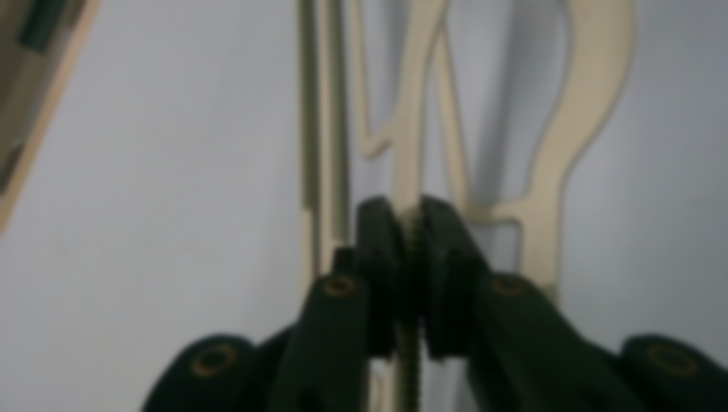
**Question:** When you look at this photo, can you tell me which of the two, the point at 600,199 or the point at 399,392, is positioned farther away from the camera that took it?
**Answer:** the point at 600,199

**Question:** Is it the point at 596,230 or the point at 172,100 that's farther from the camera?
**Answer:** the point at 172,100

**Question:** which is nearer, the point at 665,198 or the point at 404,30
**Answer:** the point at 665,198

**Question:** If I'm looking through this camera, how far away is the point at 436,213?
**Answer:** 9.4 cm

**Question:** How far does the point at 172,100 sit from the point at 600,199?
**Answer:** 24.6 cm

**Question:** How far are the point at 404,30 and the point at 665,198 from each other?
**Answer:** 12.3 cm

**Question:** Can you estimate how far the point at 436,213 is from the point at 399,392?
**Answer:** 4.3 cm

